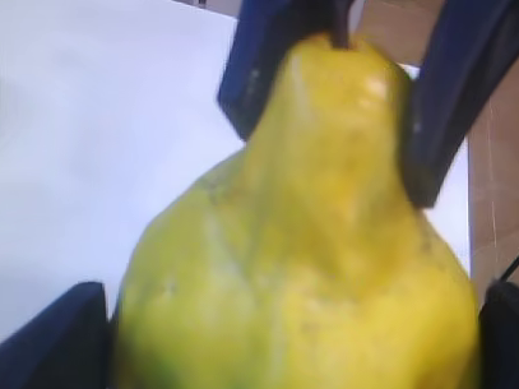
<question>How far off is the yellow pear from the hand's fingertips?
Options: 1.8 centimetres | 3.1 centimetres | 1.1 centimetres | 0.7 centimetres</question>
<answer>3.1 centimetres</answer>
